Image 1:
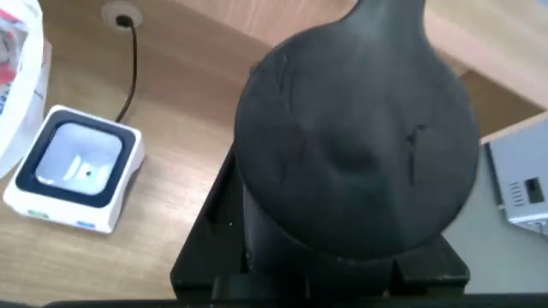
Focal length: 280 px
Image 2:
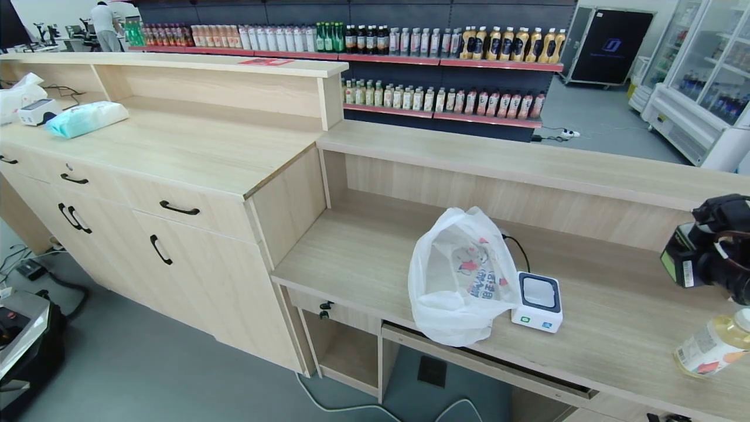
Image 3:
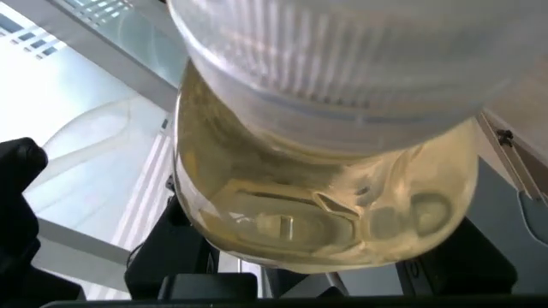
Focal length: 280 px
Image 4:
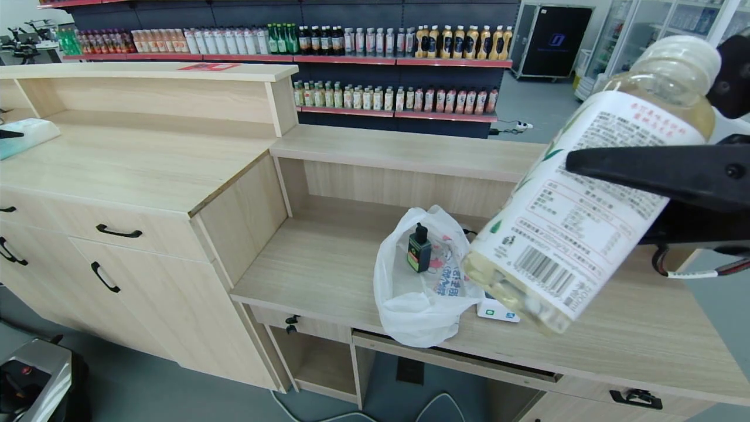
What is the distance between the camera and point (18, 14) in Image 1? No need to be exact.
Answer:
The distance from the camera to point (18, 14) in Image 1 is 0.31 meters.
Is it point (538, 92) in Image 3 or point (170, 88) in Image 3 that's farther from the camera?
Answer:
Given point (538, 92) in Image 3 and point (170, 88) in Image 3, the farther one from the lens is point (170, 88) in Image 3.
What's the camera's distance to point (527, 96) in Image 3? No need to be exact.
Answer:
The range from the camera to point (527, 96) in Image 3 is 0.52 meters.
